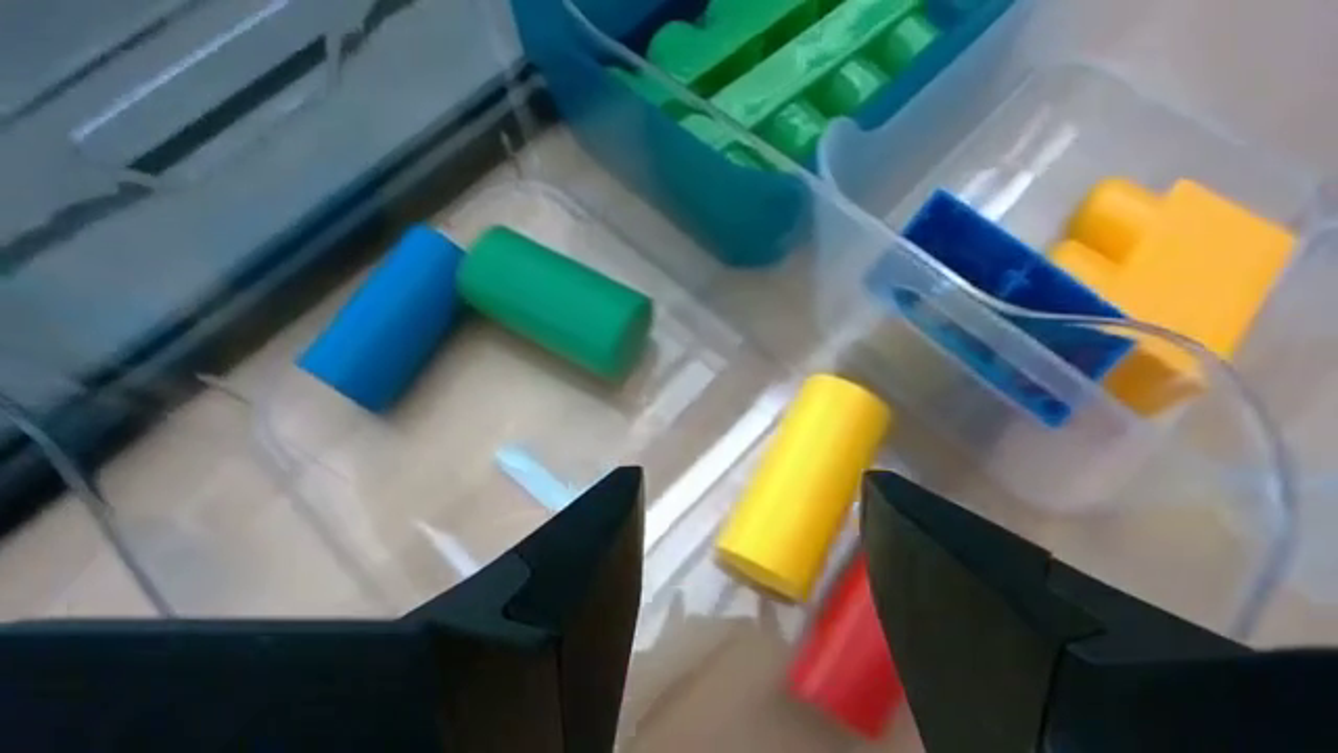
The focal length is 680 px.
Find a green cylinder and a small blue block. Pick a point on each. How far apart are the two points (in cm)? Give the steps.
Green cylinder: at (532, 289), depth ≈ 22.3 cm
Small blue block: at (368, 354), depth ≈ 22.0 cm
Gap in the image plane ≈ 5.7 cm
Depth gap = 22.3 − 22.0 = 0.3 cm
Distance = √(gap in the image plane² + depth gap²) = √(5.7² + 0.3²) = 5.7 cm
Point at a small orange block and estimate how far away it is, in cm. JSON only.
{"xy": [1182, 258], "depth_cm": 20.9}
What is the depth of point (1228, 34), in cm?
29.0
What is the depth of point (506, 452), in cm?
23.4
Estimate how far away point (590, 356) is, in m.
0.22
